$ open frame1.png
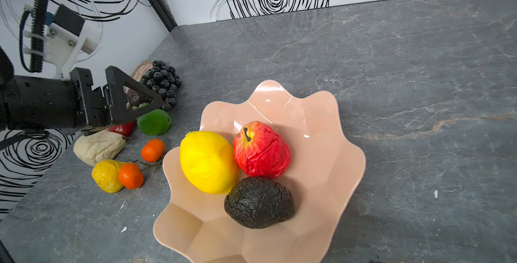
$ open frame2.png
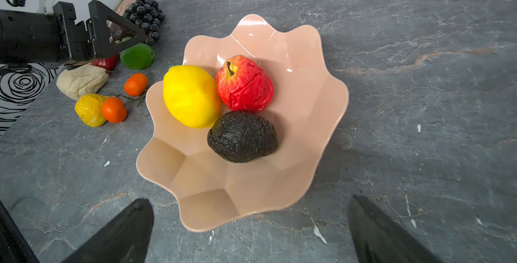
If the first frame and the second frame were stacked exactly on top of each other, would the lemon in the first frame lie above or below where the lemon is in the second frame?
Below
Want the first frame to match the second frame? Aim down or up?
Down
